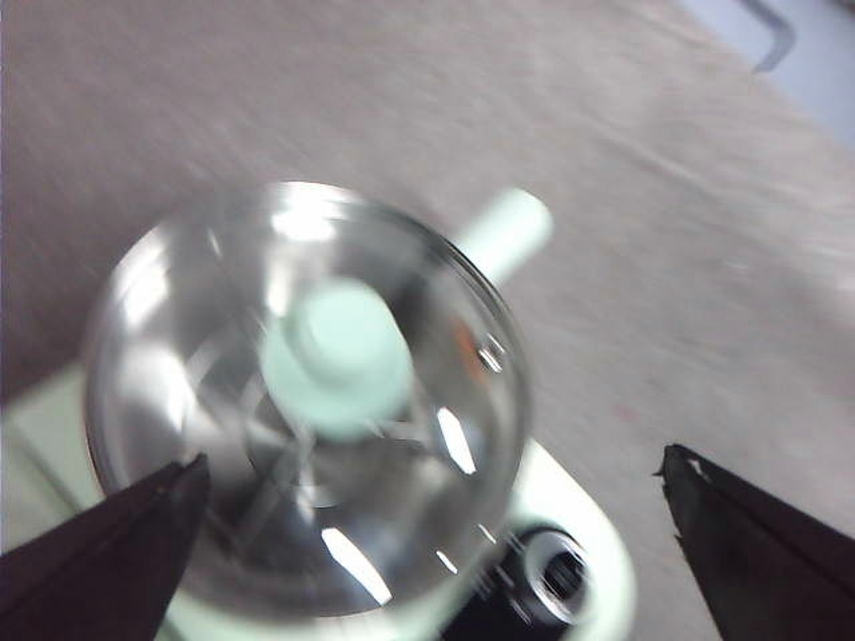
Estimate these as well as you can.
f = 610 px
Which way, and how far, should the hand shift sideways to be centered on the lid near x=291, y=333? Roughly is fine. Say it as you would aloud.
=> five centimetres left
How far should the end effector advance along its axis to be level with the lid near x=291, y=333? Roughly is fine. Say it as you would aloud.
=> seven centimetres
